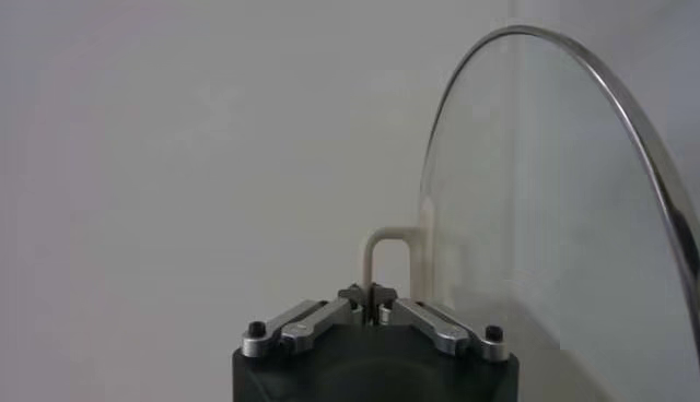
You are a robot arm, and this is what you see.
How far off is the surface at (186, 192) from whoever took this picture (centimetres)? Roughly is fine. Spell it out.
fifty-one centimetres
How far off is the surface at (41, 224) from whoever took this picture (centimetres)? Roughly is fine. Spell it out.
fifty-two centimetres
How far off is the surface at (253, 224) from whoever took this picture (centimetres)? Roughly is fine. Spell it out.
fifty centimetres
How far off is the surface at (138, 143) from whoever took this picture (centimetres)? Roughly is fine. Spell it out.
fifty-one centimetres
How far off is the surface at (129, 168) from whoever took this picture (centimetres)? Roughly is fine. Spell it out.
fifty-one centimetres
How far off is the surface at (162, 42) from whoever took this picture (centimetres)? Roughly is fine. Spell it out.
fifty-one centimetres
